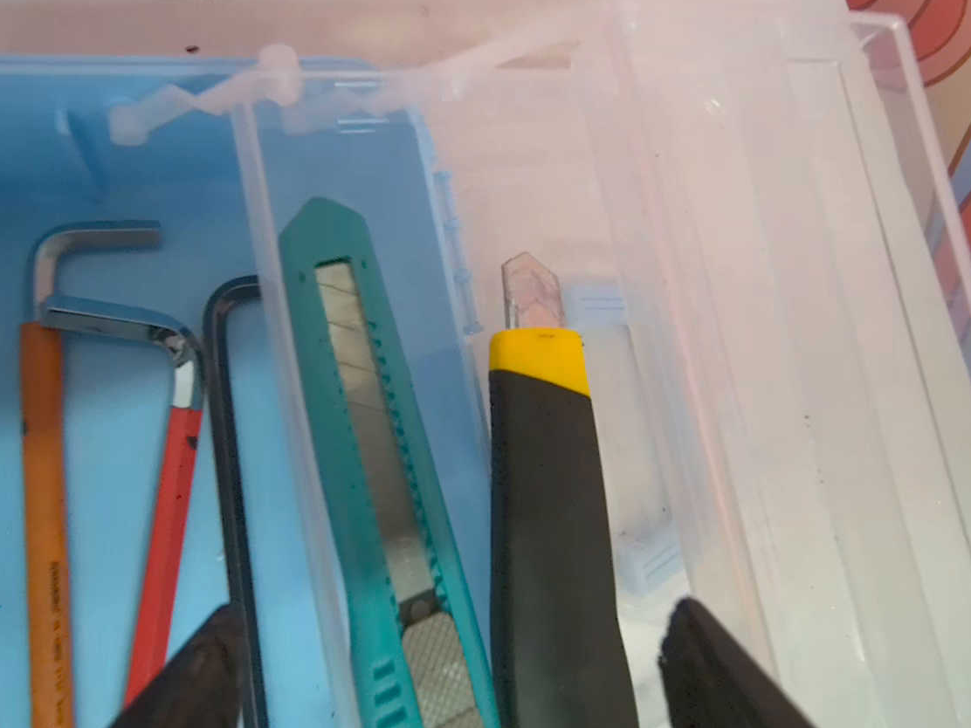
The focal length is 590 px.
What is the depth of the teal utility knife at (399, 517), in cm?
14.9
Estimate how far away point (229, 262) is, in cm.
22.1
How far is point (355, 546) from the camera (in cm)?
14.0
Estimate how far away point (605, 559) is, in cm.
16.1
